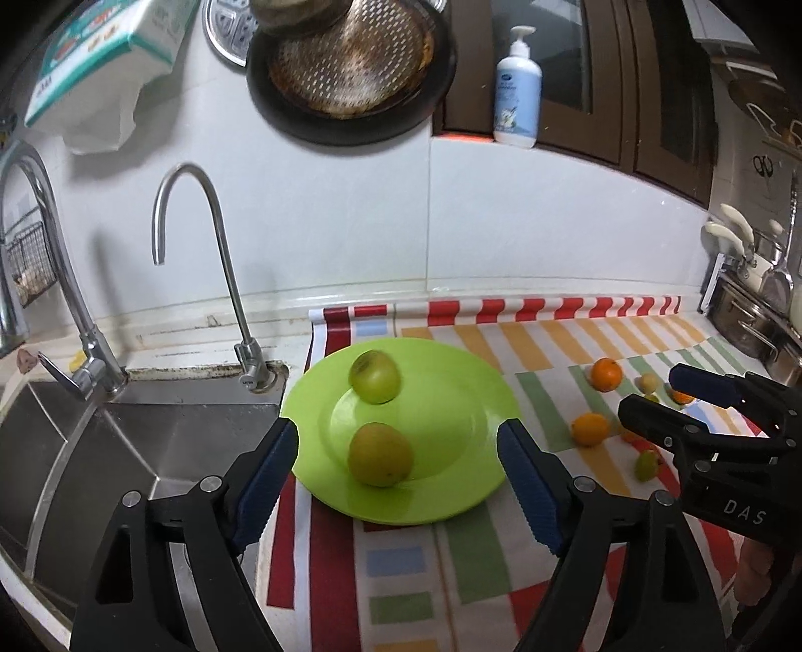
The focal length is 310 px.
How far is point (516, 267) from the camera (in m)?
0.410
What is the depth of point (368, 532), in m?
0.194
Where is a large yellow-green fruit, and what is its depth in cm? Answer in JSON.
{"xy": [380, 454], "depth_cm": 20.3}
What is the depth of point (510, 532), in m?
0.188
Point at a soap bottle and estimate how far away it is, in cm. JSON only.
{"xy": [516, 112], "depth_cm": 29.0}
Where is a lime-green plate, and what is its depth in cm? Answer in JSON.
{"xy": [452, 403], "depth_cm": 29.7}
